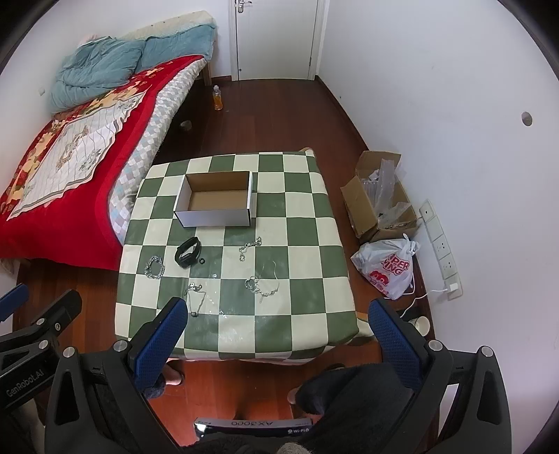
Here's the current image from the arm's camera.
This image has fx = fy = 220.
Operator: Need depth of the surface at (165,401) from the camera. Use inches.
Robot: 23.8 in
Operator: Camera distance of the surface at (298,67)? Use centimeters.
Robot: 181.8 cm
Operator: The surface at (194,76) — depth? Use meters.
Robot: 1.109 m
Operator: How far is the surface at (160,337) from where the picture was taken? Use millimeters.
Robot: 75 mm
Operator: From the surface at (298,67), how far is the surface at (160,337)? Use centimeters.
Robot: 259.4 cm
